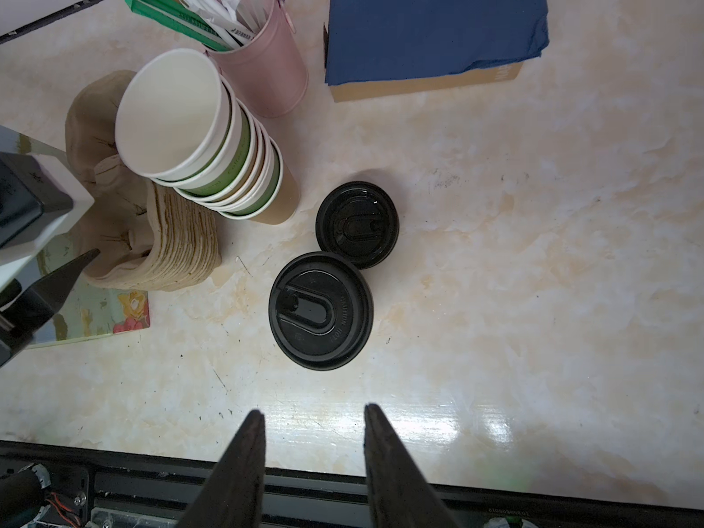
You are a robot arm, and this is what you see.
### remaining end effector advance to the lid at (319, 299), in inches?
5.1 inches

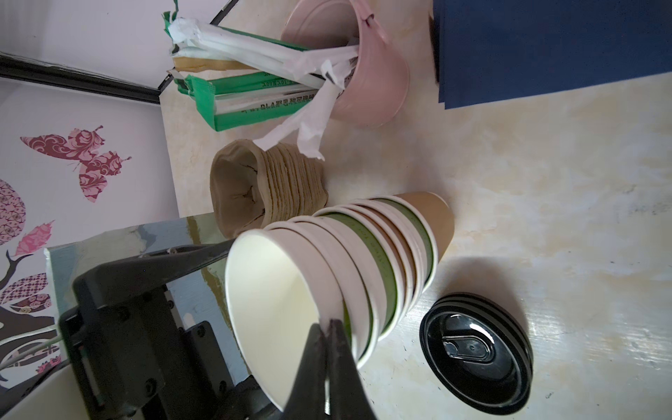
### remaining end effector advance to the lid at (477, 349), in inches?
3.3 inches

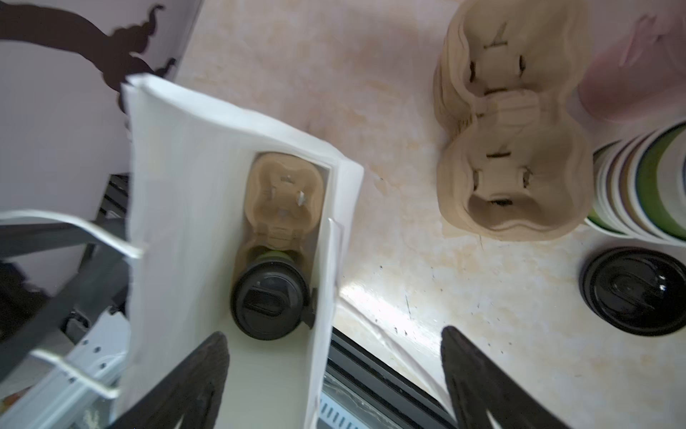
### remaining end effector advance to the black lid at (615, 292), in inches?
5.9 inches

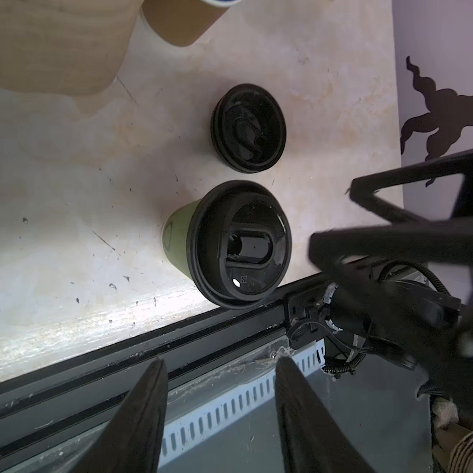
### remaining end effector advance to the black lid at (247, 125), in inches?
10.5 inches

